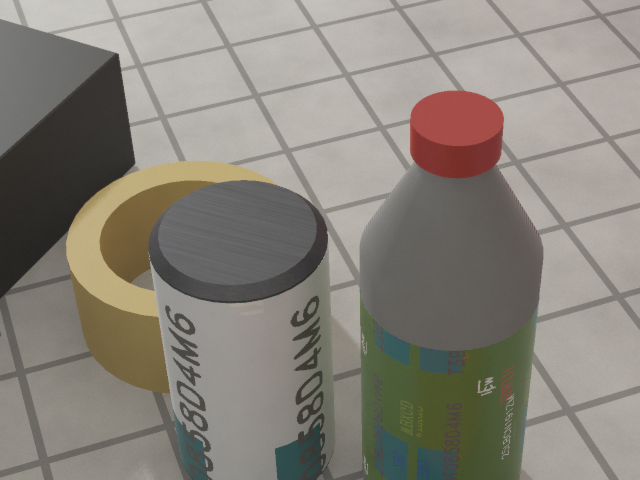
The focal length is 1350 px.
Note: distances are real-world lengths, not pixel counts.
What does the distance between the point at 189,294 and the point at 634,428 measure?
215 mm

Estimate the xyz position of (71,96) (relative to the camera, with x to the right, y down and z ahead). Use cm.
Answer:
(-11.9, -6.9, 64.8)

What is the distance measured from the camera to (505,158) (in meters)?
0.715

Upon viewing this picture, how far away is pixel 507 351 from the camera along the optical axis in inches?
18.46

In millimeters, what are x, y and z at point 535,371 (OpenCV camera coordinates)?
(96, 58, 601)

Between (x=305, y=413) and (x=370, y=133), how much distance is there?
0.248 m

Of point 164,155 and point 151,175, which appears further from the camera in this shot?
point 164,155

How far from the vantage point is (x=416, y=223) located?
445 mm

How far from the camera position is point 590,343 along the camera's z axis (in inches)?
24.13

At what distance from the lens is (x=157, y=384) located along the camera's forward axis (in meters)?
0.595

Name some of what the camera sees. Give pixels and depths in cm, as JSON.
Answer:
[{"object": "can", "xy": [246, 331], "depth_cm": 48.1}]

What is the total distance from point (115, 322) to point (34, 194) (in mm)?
100

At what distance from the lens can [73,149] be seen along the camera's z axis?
663mm

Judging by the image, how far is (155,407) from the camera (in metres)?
0.592

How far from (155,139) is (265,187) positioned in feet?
0.784

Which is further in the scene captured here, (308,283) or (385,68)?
(385,68)

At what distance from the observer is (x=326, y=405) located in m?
0.537

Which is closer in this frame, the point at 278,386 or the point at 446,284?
the point at 446,284
